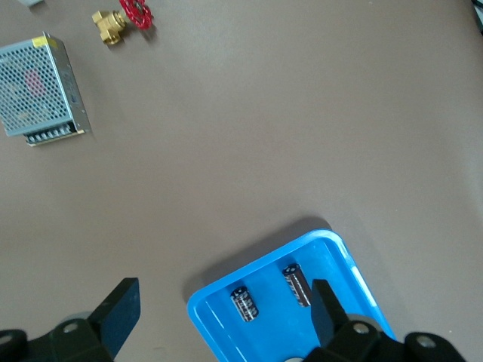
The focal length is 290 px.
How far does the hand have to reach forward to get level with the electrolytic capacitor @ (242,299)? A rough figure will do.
27 centimetres
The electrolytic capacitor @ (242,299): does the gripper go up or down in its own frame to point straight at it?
down
